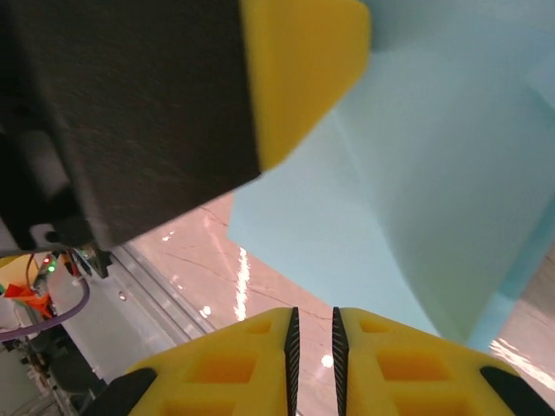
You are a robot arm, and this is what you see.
Question: lateral offset of the paper at pixel (453, 188) from the gripper fingers?
Answer: Right by 34 mm.

Question: From where this photo was taken, how far away is the paper at pixel (453, 188)?
Answer: 95 mm.

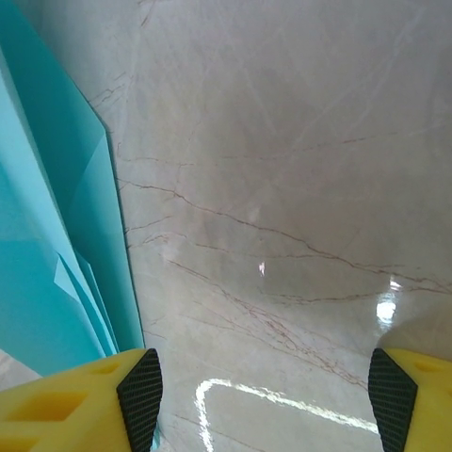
Question: lateral offset of the paper plane at pixel (28, 236) from the gripper fingers?
Answer: Left by 85 mm.

Question: From where this photo was taken, how far away is the paper plane at pixel (28, 236)?
Answer: 133 mm.

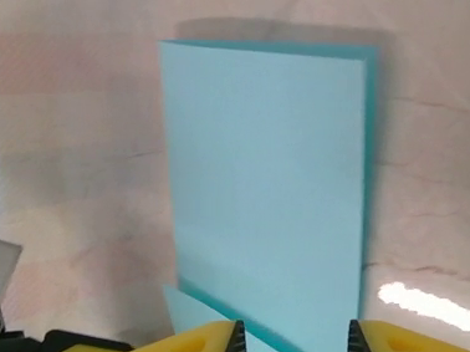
Question: lateral offset of the folded sheet at pixel (270, 172) from the gripper fingers?
Answer: Left by 8 mm.

Question: From where this photo was taken, how far away is the folded sheet at pixel (270, 172)?
Answer: 159 mm.

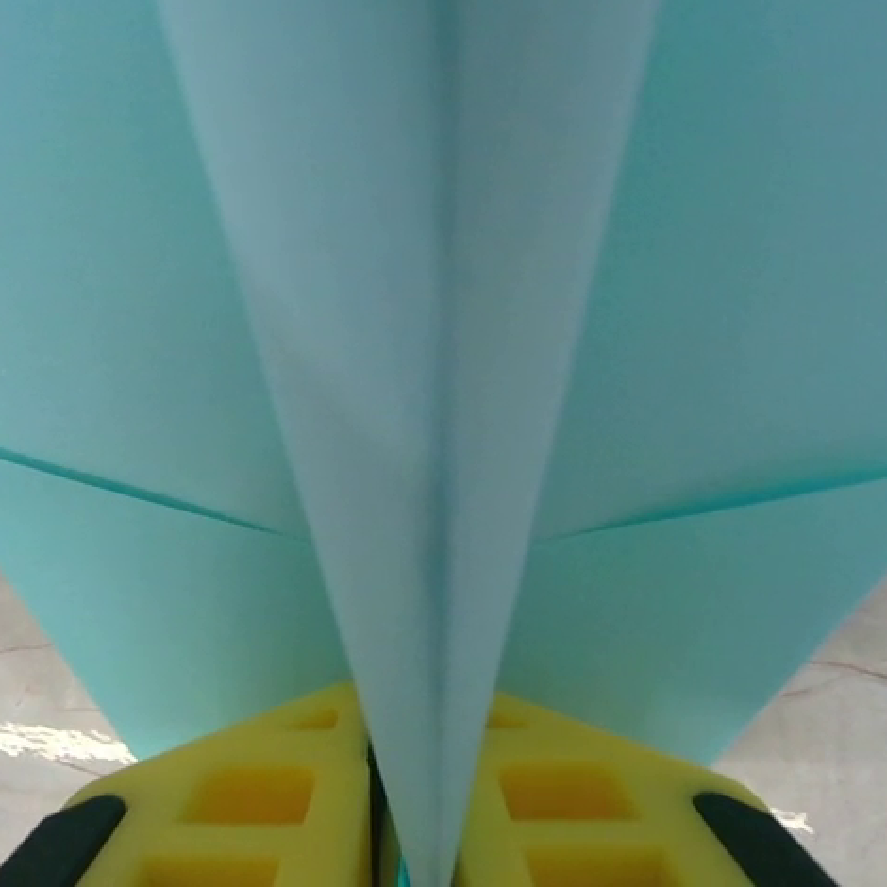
Question: lateral offset of the creased cyan paper plane at pixel (440, 359) from the gripper fingers?
Answer: Right by 3 mm.

Question: From where this photo was taken, how far away is the creased cyan paper plane at pixel (440, 359)?
Answer: 72 mm.

